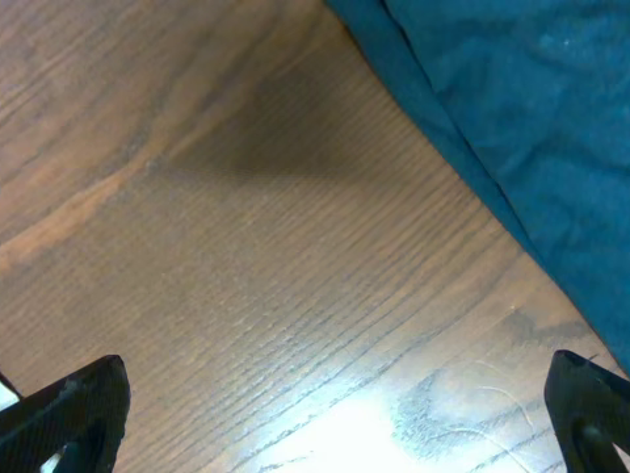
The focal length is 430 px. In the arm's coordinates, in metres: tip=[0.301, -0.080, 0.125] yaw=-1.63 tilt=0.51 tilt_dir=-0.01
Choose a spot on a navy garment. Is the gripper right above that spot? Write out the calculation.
Navy garment: pixel (580, 99)
Where the gripper would land: (341, 319)
Gap right in the picture ≈ 0.129 m
Gap up in the picture ≈ 0.119 m
Picture right, in the arm's axes = (cos(yaw), sin(yaw)) = (cos(-1.63), sin(-1.63)) = (-0.059, -0.998)
Picture up, in the arm's axes = (-sin(yaw), cos(yaw)) = (0.998, -0.059)
Move = gap right * picture right + gap up * picture up = 0.129 * (-0.059, -0.998) + 0.119 * (0.998, -0.059) = (0.111, -0.136) m
New position = tip + move = (0.301, -0.080) + (0.111, -0.136) = (0.412, -0.216) m
Length of the move = sqrt(0.111^2 + (-0.136)^2) = 0.176 m
Lined up (within 0.02 m)? 0.176 >= 0.02, so no
